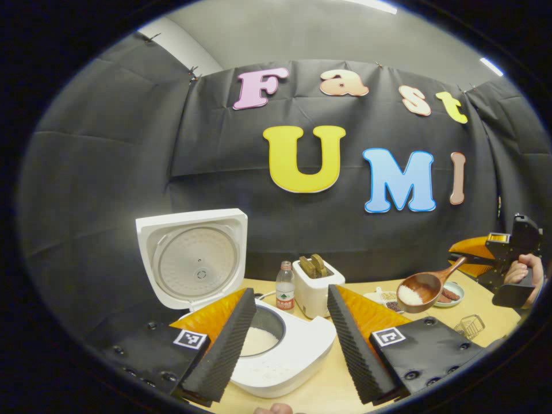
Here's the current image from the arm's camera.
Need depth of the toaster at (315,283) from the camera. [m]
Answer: Looks like 0.523 m.
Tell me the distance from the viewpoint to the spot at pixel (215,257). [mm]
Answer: It's about 397 mm away.
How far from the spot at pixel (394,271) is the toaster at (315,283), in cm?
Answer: About 50.6 cm apart.
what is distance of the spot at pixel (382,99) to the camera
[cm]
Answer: 65.5 cm from the camera.
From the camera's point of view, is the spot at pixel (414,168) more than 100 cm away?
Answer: No.
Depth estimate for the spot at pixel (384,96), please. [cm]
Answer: I'd say 64.9 cm.
